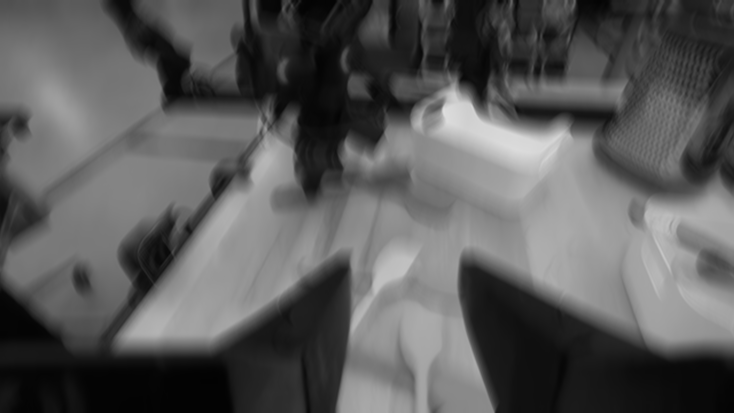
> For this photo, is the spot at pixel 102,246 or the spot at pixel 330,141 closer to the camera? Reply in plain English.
It looks like the spot at pixel 330,141 is nearer.
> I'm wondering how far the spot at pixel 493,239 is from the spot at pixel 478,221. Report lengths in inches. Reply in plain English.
Somewhere around 1.4 inches.
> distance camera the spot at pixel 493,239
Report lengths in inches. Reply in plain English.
Close to 18.4 inches.
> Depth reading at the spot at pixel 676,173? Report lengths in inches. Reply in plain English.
Close to 20.2 inches.
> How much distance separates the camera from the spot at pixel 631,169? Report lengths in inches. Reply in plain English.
Roughly 21.2 inches.
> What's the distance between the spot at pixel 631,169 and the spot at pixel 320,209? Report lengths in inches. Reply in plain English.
17.9 inches
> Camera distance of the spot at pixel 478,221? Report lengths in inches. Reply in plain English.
Around 19.4 inches.
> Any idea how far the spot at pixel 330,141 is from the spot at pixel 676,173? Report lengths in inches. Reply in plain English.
It comes to 18.9 inches.
